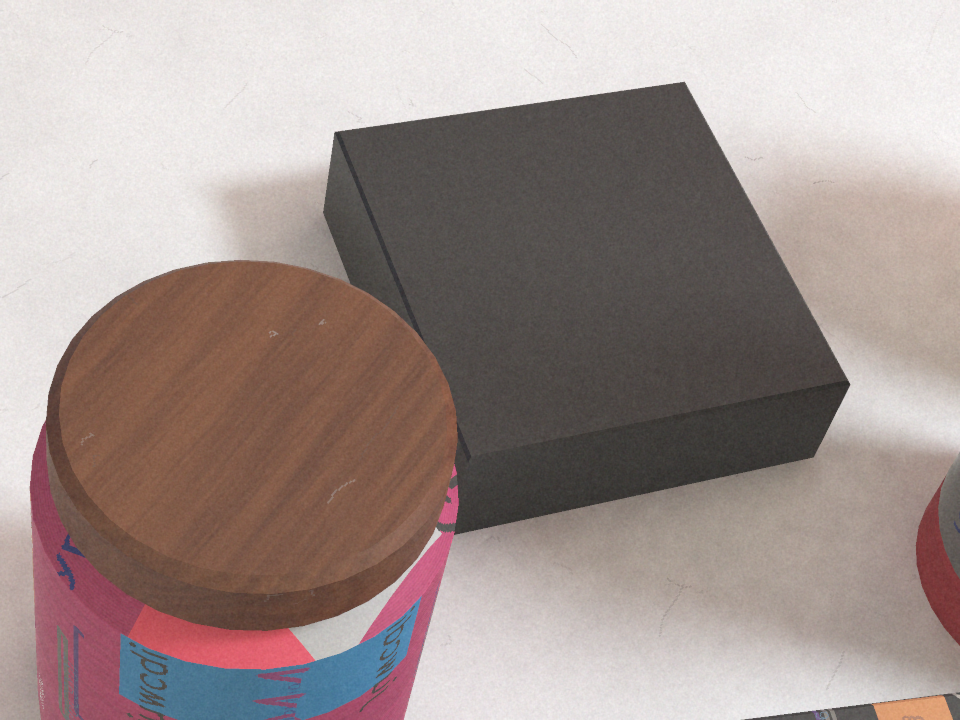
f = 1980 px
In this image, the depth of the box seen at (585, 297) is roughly 42.5 cm.
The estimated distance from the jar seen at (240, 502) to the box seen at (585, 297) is 14.2 cm.
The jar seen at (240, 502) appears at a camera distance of 30.1 cm.
